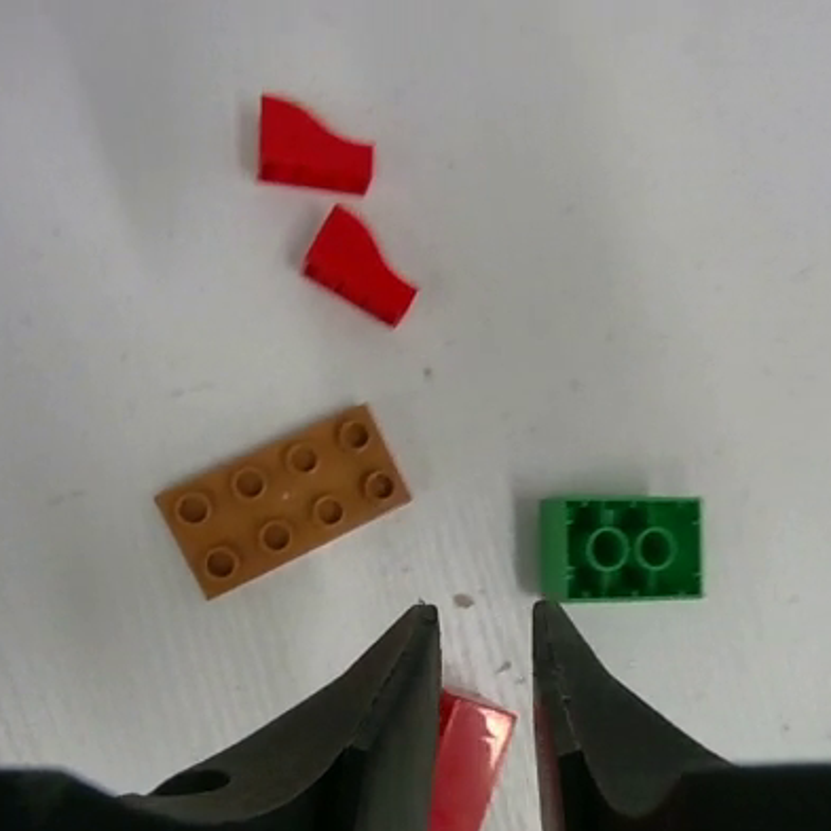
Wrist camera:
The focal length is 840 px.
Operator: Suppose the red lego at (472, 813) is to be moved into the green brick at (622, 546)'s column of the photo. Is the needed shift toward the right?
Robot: yes
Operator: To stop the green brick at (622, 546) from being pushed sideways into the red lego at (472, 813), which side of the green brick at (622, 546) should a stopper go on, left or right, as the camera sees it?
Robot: left
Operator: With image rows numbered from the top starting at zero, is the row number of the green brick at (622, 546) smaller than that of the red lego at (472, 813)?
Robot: yes
